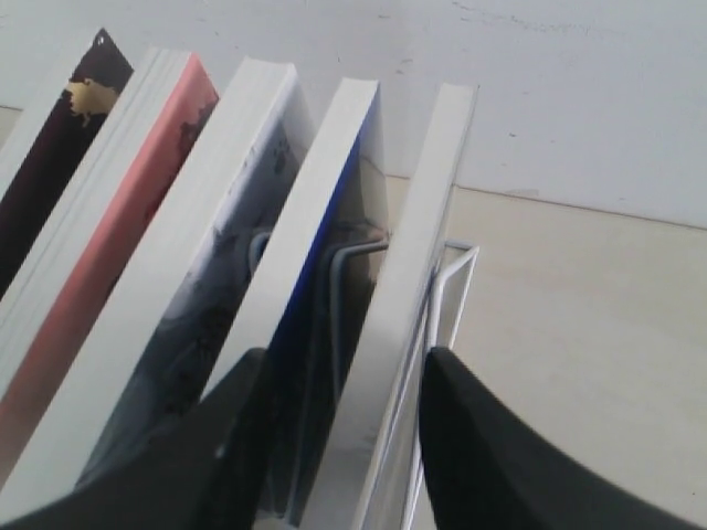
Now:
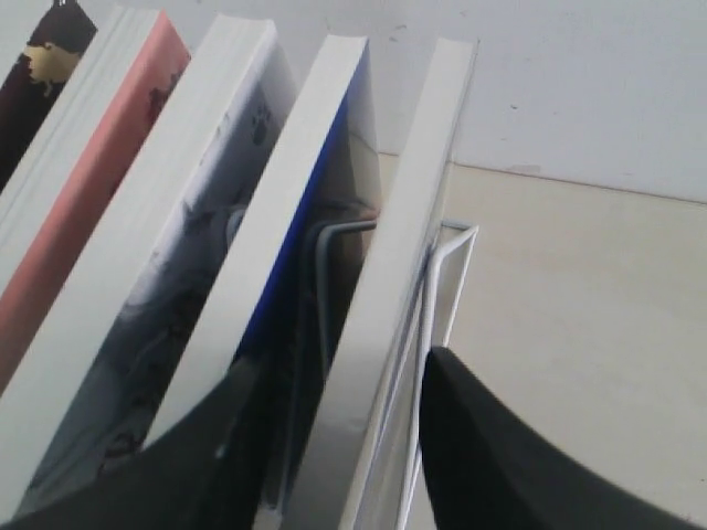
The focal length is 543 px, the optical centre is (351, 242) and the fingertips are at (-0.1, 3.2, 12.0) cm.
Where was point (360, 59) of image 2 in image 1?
[373, 99]
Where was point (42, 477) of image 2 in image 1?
[86, 474]
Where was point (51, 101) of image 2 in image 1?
[92, 130]
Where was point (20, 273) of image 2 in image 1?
[67, 288]
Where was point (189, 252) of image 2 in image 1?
[217, 272]
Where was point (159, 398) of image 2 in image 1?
[186, 405]
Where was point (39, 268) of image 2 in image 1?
[84, 285]
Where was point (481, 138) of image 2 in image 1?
[482, 163]
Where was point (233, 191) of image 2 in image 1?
[256, 216]
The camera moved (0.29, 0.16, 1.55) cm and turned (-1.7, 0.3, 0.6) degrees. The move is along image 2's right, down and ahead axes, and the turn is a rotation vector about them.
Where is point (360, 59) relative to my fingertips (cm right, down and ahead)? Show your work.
Same point in image 1: (373, 99)
Lens distortion: small
With the camera's turn undone = (373, 99) rotated by (1.7, -0.3, -0.6) degrees = (369, 81)
Shift in y = 81 - 59 = 22 px
Pixels from centre = 81 - 242 = -161 px
Depth = (focal length * move down - pixels from centre * move ahead) / shift = (543 * 0.16 - (-161) * 1.55) / 22 = (86.88 - (-249.55)) / 22 = 336.43 / 22 = 15.3 cm
Right of the camera = (x - centre x) * depth / focal length = (360 - 351) * 15.3 / 543 = 0.3 cm
Down from the camera = (y - centre y) * depth / focal length = (59 - 242) * 15.3 / 543 = -5.2 cm
Offset = (right, down, depth) - fingertips = (0.3, -5.2, 15.3) - (-0.1, 3.2, 12.0) = (0.4, -8.4, 3.3) cm
Between the fingers? no
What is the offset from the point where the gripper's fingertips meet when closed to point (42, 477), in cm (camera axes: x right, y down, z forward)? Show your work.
Same point in image 1: (86, 474)
Lens distortion: small
With the camera's turn undone = (86, 474) rotated by (1.7, -0.3, -0.6) degrees = (88, 458)
Shift in x = 88 - 42 = 46 px
Pixels from centre = 88 - 351 = -263 px
Depth = (focal length * move right - pixels from centre * move ahead) / shift = (543 * 0.29 - (-263) * 1.55) / 46 = (157.47 - (-407.65)) / 46 = 565.12 / 46 = 12.3 cm
Right of the camera = (x - centre x) * depth / focal length = (42 - 351) * 12.3 / 543 = -7.0 cm
Down from the camera = (y - centre y) * depth / focal length = (477 - 242) * 12.3 / 543 = 5.3 cm
Offset = (right, down, depth) - fingertips = (-7.0, 5.3, 12.3) - (-0.1, 3.2, 12.0) = (-6.9, 2.1, 0.3) cm
Between the fingers? no
